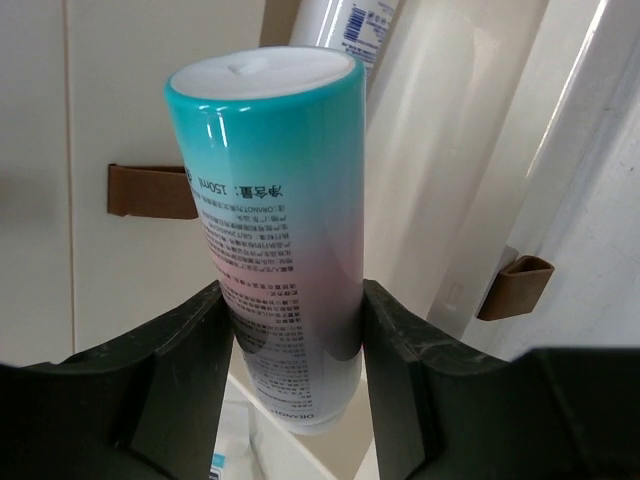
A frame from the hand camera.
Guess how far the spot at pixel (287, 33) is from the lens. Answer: Approximately 18.7 centimetres.
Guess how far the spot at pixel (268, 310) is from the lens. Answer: Approximately 10.4 centimetres.
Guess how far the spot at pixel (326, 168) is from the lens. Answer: Approximately 8.2 centimetres.
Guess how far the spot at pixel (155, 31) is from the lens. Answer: Approximately 13.7 centimetres.
